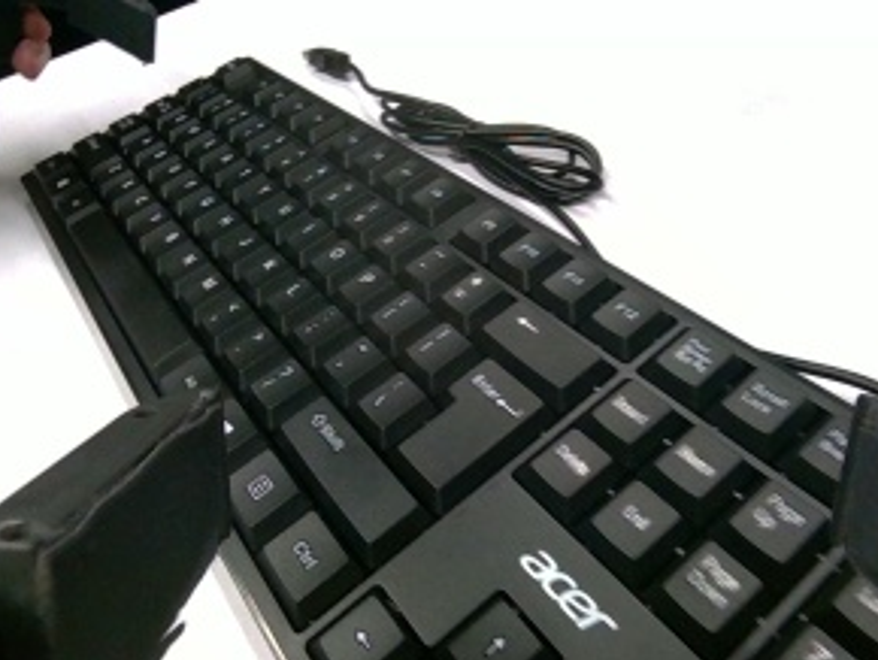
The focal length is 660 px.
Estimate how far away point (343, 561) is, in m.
0.143
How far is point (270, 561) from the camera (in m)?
0.147
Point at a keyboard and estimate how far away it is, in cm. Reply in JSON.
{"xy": [531, 549], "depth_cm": 13.9}
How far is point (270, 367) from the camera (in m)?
0.190
